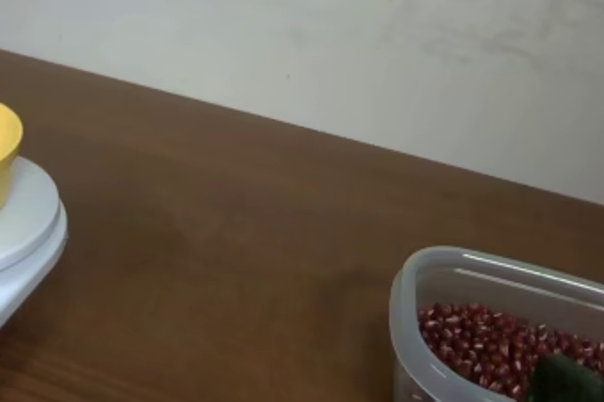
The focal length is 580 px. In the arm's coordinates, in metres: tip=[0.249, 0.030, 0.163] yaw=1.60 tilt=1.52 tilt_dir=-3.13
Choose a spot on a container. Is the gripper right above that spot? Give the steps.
Container: at (510, 340)
Going straight down, the gripper lands: below the picture
Offset right in the picture ≈ 0.159 m
Offset up in the picture ≈ 0.161 m
Picture right, in the arm's axes = (cos(yaw), sin(yaw)) = (cos(1.60), sin(1.60)) = (-0.029, 1.000)
Picture up, in the arm's axes = (-sin(yaw), cos(yaw)) = (-1.000, -0.029)
Move = offset right × picture right + offset up × picture up = 0.159 × (-0.029, 1.000) + 0.161 × (-1.000, -0.029) = (-0.166, 0.154) m
Target = tip + move = (0.249, 0.030) + (-0.166, 0.154) = (0.083, 0.184) m
Distance to move = √((-0.166)² + 0.154²) = 0.226 m
Lined up (within 0.02 m)? 0.226 ≥ 0.02, so no
